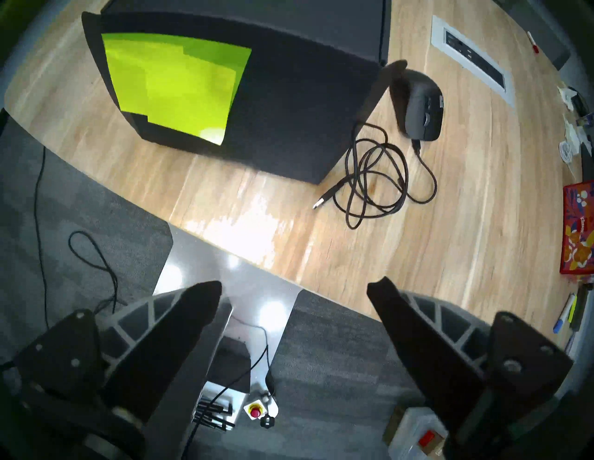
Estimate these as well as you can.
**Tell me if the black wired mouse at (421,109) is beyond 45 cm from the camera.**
Nope.

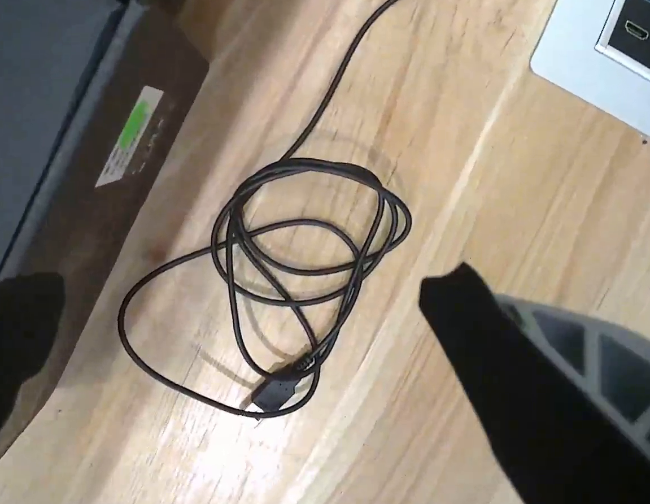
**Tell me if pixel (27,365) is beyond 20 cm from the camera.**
Nope.

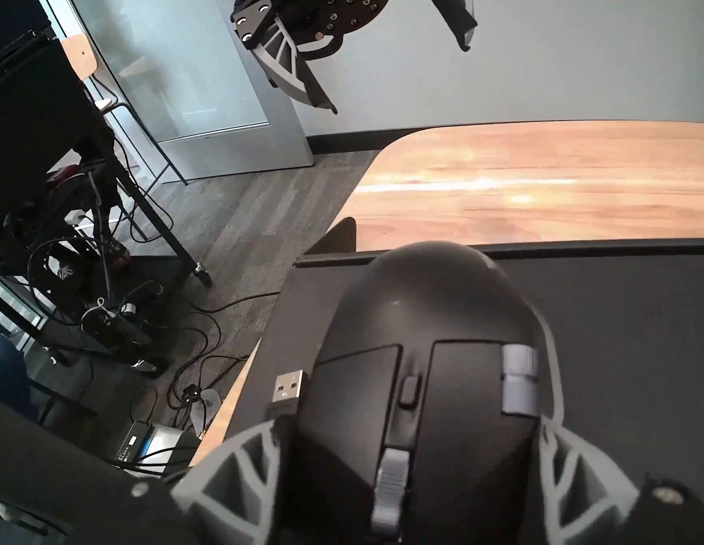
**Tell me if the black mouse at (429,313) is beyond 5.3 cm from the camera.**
Yep.

